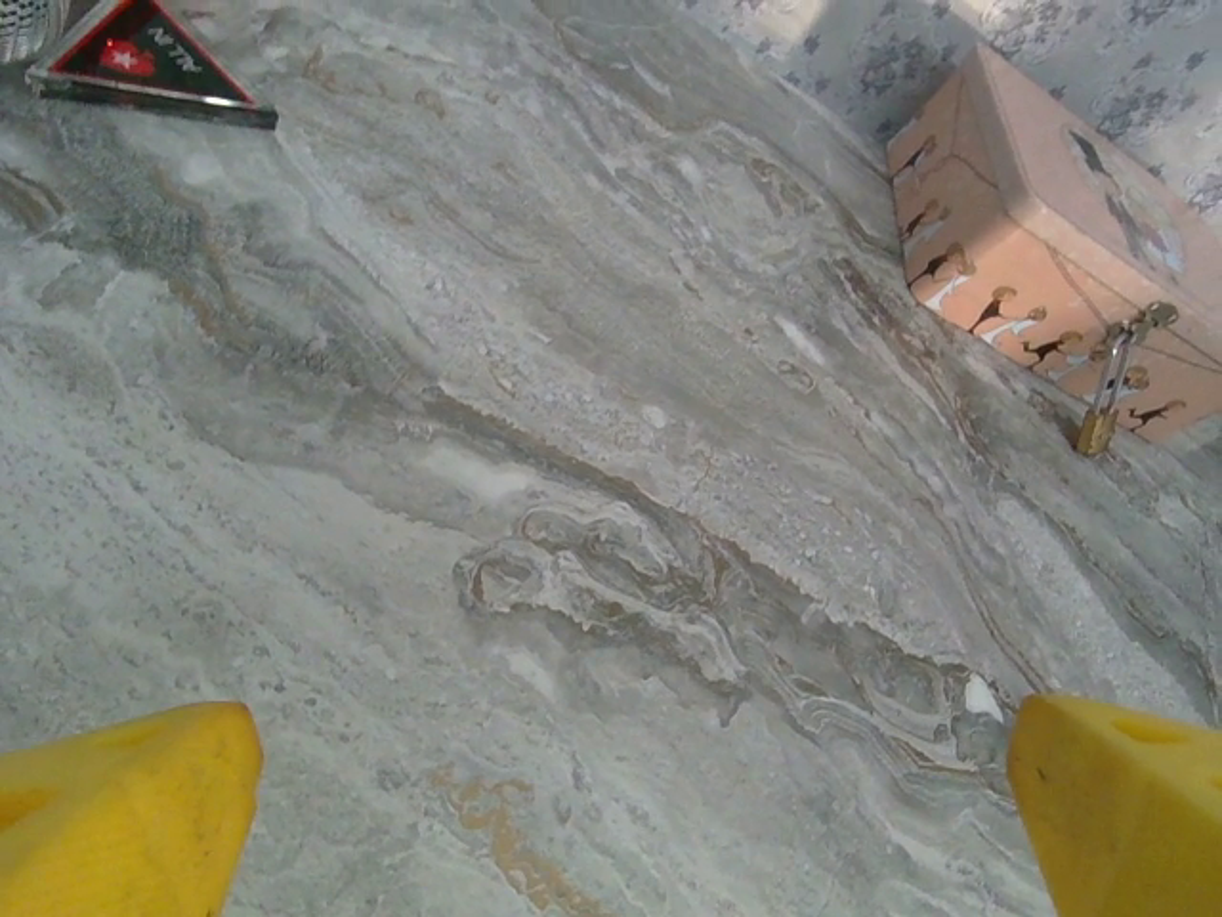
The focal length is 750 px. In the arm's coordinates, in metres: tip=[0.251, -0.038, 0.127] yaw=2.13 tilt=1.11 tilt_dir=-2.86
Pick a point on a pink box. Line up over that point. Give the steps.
Pink box: pixel (1032, 211)
Going straight down, the gripper lands at: (389, 845)
Offset right in the picture ≈ 0.262 m
Offset up in the picture ≈ 0.307 m
Picture right, in the arm's axes = (cos(yaw), sin(yaw)) = (cos(2.13), sin(2.13)) = (-0.531, 0.848)
Picture up, in the arm's axes = (-sin(yaw), cos(yaw)) = (-0.848, -0.531)
Move = offset right × picture right + offset up × picture up = 0.262 × (-0.531, 0.848) + 0.307 × (-0.848, -0.531) = (-0.399, 0.059) m
Target = tip + move = (0.251, -0.038) + (-0.399, 0.059) = (-0.148, 0.021) m
Length of the move = √((-0.399)² + 0.059²) = 0.403 m
Lined up to begin with (within 0.02 m)? 0.403 ≥ 0.02, so no
